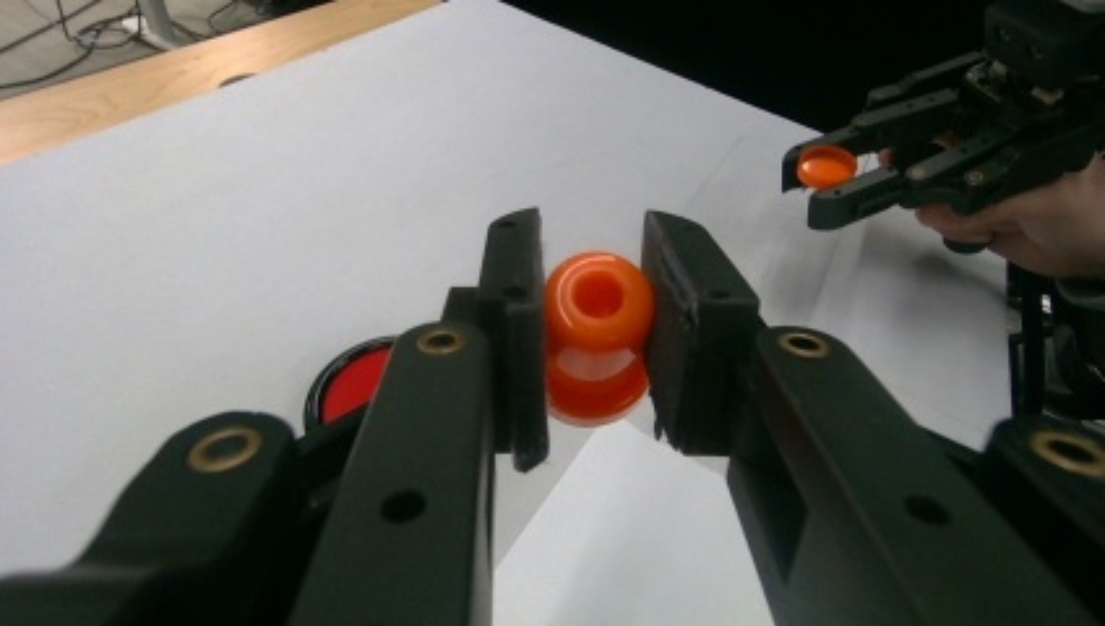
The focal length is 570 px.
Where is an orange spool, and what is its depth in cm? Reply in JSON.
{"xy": [600, 306], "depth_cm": 10.3}
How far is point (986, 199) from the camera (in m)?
0.26
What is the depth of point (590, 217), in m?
0.34
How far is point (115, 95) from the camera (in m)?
0.36
